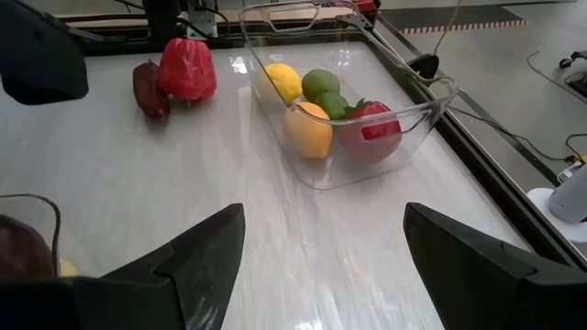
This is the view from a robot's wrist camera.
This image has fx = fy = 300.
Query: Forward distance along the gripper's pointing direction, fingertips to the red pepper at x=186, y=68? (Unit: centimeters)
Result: 29.6
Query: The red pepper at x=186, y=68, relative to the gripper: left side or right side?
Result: left
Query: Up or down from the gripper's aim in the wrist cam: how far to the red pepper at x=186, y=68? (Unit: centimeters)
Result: up by 4.1
